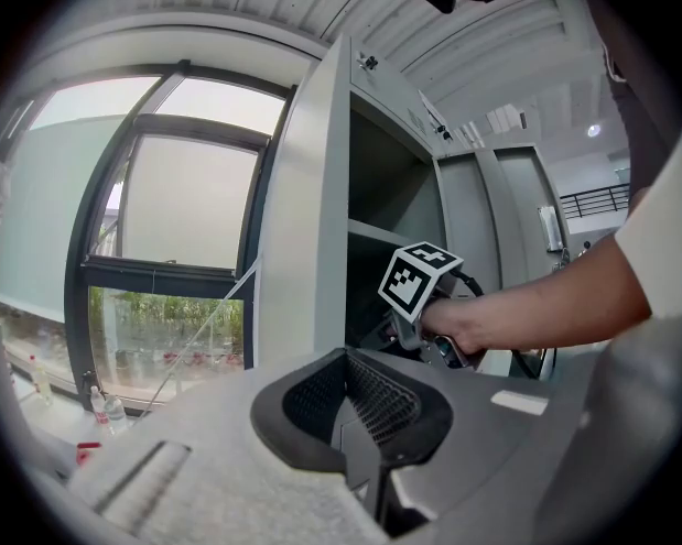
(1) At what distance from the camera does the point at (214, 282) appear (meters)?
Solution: Somewhere near 0.661 meters.
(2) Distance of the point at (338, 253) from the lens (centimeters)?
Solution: Roughly 14.7 centimeters from the viewpoint.
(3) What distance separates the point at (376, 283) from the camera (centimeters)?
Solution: About 48.0 centimeters.
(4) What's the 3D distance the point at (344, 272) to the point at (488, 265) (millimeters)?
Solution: Estimated: 292 millimeters.
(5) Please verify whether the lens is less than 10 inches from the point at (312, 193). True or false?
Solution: True.
